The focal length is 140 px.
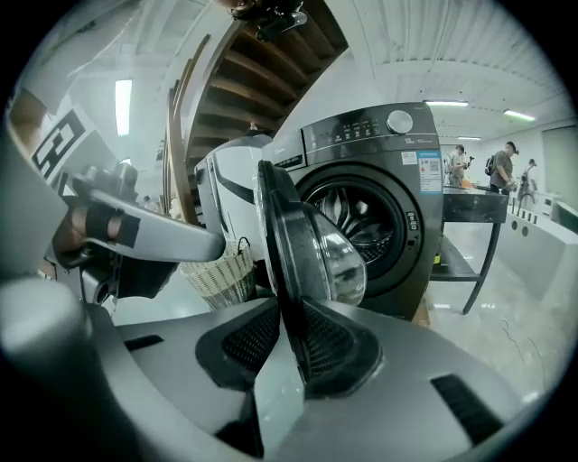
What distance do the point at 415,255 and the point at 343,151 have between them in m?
0.374

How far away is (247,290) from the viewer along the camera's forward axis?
0.696 metres

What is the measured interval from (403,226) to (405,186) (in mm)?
116

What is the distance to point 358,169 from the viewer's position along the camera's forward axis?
34.0 centimetres

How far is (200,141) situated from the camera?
4.020ft

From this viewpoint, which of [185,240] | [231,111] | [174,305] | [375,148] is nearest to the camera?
[185,240]

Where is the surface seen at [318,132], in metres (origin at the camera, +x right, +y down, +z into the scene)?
(0.083, -0.303, 0.361)

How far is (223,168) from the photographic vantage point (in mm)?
778

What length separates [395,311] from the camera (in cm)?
40.1

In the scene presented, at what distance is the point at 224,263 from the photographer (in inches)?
22.32

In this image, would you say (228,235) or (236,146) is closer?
(236,146)

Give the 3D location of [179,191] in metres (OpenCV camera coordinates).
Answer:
(-1.247, -0.437, 1.241)

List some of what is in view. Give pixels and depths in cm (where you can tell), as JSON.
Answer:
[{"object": "dark table", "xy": [473, 212]}, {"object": "dark grey front-loading washing machine", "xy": [397, 180], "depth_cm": 29.0}]

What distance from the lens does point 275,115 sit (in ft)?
5.201

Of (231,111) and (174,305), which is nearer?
(174,305)

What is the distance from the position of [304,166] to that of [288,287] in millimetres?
417

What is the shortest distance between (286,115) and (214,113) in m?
1.048

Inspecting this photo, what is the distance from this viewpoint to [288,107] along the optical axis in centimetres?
155.2
